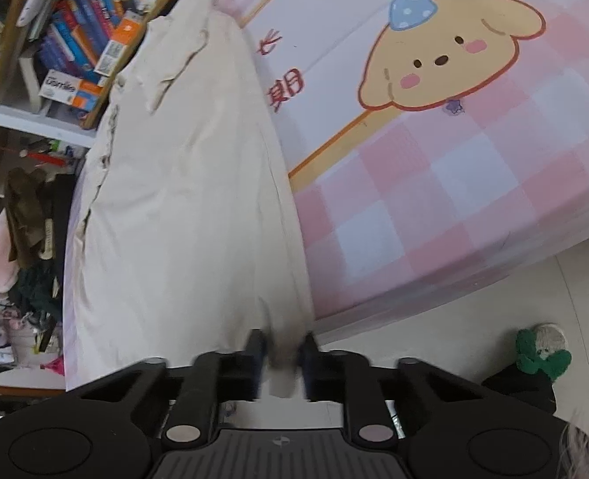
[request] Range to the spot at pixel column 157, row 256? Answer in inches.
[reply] About 10.5 inches.
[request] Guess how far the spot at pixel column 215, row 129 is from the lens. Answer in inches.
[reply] The camera is 9.2 inches from the spot at pixel column 215, row 129.
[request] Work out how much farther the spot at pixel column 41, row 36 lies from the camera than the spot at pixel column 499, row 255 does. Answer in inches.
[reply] Around 13.5 inches deeper.
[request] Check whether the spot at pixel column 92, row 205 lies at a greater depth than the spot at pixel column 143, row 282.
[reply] Yes
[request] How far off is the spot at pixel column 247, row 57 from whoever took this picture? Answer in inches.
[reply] Around 8.8 inches.
